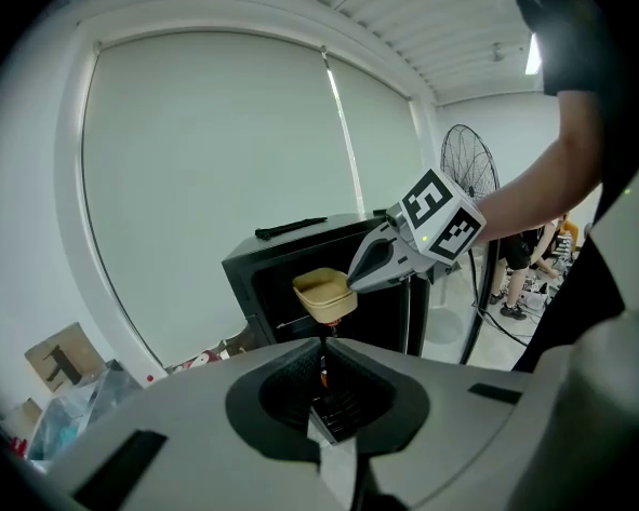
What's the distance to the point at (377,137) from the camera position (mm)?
Roughly 1479 mm
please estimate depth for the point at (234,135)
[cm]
Roughly 77.7 cm
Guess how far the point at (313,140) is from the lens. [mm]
Roughly 1078 mm
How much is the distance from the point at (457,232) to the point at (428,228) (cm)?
Roughly 3.2 cm
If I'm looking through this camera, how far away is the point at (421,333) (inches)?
Roughly 15.3 in
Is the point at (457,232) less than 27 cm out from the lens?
Yes
